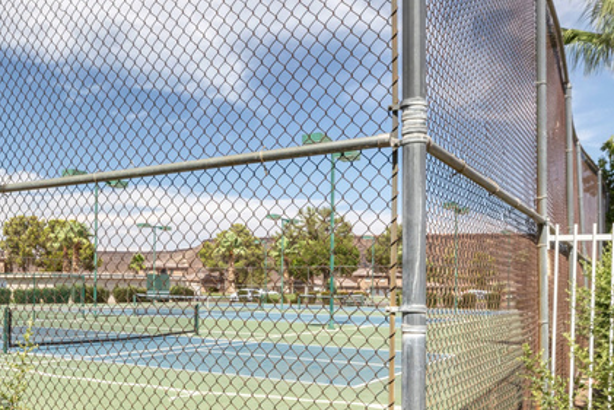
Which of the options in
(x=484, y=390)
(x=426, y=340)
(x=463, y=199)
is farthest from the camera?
(x=484, y=390)

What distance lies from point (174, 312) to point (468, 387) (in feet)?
5.68

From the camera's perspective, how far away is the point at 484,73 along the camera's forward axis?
4.27 meters

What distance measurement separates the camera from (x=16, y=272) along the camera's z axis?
13.3 ft

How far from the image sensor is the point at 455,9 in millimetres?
3525

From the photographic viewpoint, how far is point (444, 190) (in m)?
3.14

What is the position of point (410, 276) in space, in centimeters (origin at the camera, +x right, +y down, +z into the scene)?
(33, 26, 241)

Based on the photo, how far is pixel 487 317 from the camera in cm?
434

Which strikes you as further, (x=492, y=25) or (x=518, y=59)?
(x=518, y=59)

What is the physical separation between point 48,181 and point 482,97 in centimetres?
243

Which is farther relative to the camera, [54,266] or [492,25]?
[492,25]

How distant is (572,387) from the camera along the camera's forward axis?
5558mm

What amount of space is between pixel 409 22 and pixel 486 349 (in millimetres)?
2483

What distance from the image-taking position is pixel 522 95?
5858 mm

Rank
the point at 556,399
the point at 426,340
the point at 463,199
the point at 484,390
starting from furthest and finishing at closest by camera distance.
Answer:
the point at 556,399, the point at 484,390, the point at 463,199, the point at 426,340

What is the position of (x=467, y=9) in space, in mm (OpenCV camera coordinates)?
(748, -956, 3837)

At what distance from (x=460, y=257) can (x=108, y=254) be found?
183 cm

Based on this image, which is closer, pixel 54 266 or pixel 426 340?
pixel 426 340

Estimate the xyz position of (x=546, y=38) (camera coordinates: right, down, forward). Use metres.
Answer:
(1.89, -1.33, 6.49)

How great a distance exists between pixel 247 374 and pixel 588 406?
8.96 meters

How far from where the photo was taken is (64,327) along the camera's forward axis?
4998 millimetres

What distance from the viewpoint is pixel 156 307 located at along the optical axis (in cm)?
346

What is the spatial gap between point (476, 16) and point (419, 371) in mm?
2360
